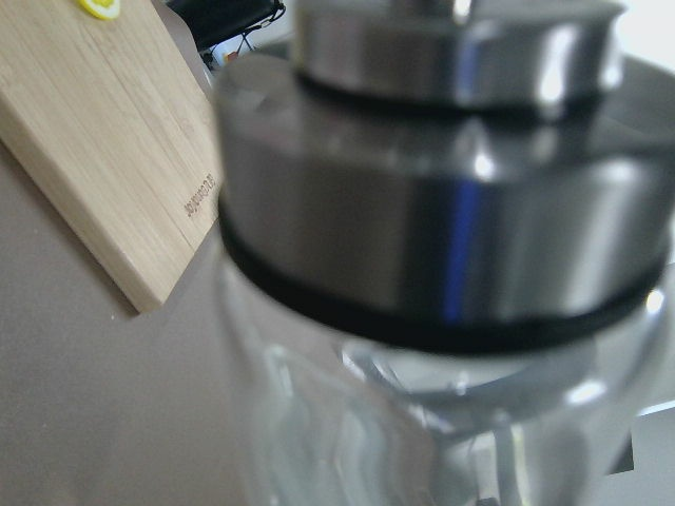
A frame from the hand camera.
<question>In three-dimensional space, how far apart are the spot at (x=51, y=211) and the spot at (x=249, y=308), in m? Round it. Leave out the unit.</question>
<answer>0.13</answer>
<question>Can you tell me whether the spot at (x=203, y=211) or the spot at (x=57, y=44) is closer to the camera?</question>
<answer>spot at (x=57, y=44)</answer>
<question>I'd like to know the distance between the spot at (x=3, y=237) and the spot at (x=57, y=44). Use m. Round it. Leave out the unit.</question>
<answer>0.13</answer>
